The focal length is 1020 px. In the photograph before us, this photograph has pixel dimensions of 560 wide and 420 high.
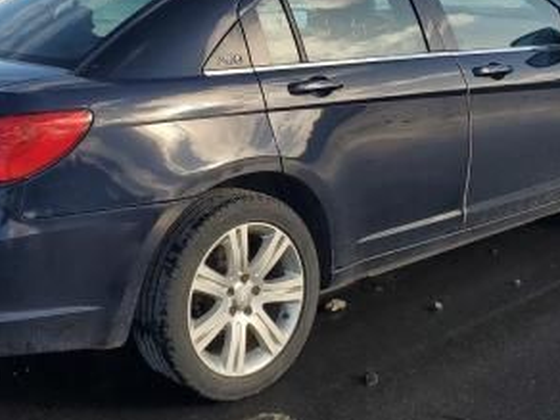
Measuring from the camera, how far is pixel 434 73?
438cm

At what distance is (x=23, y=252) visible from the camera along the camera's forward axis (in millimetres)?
3270

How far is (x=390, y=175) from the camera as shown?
13.8 feet

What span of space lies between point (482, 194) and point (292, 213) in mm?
1184

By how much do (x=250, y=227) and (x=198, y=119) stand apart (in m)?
0.45

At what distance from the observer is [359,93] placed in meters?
4.07

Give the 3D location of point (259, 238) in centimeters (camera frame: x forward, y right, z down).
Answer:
(382, -8, 11)

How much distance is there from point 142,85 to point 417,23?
4.87 feet

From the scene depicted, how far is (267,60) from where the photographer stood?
12.7 ft

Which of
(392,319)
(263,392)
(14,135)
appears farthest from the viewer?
(392,319)

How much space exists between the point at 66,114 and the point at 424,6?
6.19 ft

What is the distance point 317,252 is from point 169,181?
844 millimetres

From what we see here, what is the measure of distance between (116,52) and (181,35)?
0.26 metres

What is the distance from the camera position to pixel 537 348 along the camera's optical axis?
4256 millimetres

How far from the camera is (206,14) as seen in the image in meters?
3.79

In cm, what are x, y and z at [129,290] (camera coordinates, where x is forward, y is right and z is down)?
(349, -51, 27)

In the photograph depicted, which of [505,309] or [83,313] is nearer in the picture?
[83,313]

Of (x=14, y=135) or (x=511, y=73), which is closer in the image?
(x=14, y=135)

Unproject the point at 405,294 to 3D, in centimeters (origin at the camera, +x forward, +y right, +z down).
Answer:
(492, 59, 40)

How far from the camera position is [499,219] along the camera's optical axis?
481 cm

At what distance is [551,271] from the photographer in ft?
16.9

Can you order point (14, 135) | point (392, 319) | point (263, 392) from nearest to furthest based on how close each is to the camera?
point (14, 135) < point (263, 392) < point (392, 319)

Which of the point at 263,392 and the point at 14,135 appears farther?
the point at 263,392
